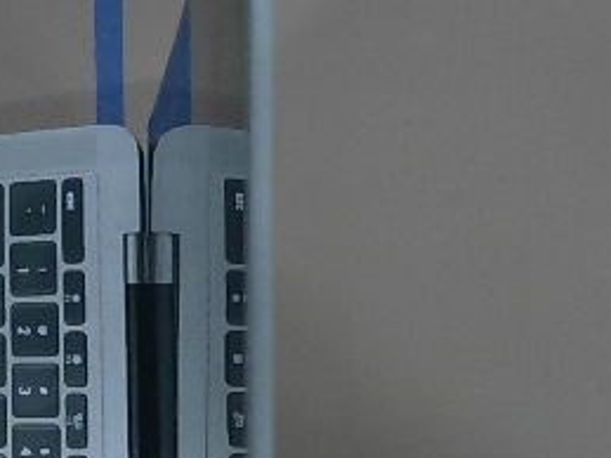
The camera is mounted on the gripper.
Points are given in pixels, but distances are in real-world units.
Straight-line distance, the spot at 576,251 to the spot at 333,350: 8.5 centimeters.
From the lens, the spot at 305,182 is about 37.6 centimeters away.
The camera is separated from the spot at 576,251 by 37.1 centimeters.
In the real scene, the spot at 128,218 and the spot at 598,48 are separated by 16.4 centimeters, point to point.
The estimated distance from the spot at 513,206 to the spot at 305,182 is 6.8 centimeters.
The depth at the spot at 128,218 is 37.0 centimeters.
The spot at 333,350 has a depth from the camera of 36.9 centimeters.
